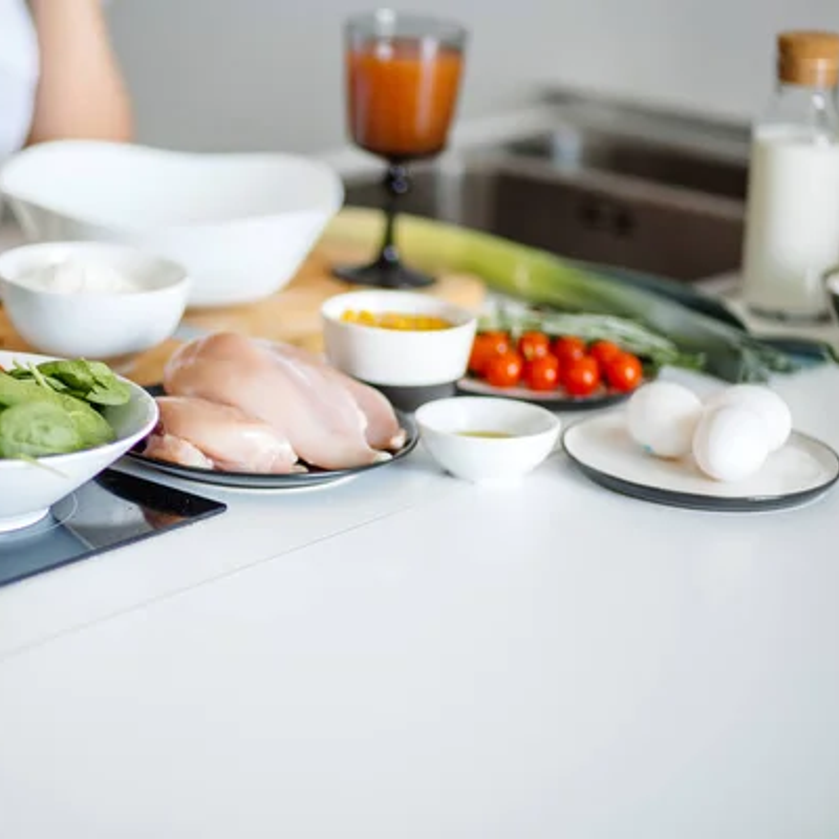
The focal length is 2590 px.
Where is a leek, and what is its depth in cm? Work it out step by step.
Position in the image: (565, 288)
Edge pixels: (342, 212), (796, 368)
Apparent span = sqrt((796 - 342)**2 + (368 - 212)**2) = 480 px
Physical span ~ 38.3 cm
Depth = focal length * physical span / apparent span = 2590 * 38.3 / 480 = 206.7 cm
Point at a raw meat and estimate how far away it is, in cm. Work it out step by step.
Position in the image: (275, 397)
Edge pixels: (179, 349), (389, 456)
Apparent span = sqrt((389 - 179)**2 + (456 - 349)**2) = 236 px
Physical span ~ 15.2 cm
Depth = focal length * physical span / apparent span = 2590 * 15.2 / 236 = 166.8 cm
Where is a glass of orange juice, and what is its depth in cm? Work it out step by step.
Position in the image: (399, 112)
Edge pixels: (384, 286), (407, 13)
Apparent span = sqrt((407 - 384)**2 + (286 - 13)**2) = 274 px
Physical span ~ 22.7 cm
Depth = focal length * physical span / apparent span = 2590 * 22.7 / 274 = 214.6 cm
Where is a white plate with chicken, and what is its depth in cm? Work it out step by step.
Position in the image: (267, 418)
Edge pixels: (156, 403), (416, 433)
Apparent span = sqrt((416 - 156)**2 + (433 - 403)**2) = 262 px
Physical span ~ 16.8 cm
Depth = focal length * physical span / apparent span = 2590 * 16.8 / 262 = 166.1 cm
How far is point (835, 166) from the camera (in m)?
2.07
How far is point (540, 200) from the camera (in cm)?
276.7
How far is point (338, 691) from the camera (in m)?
1.44
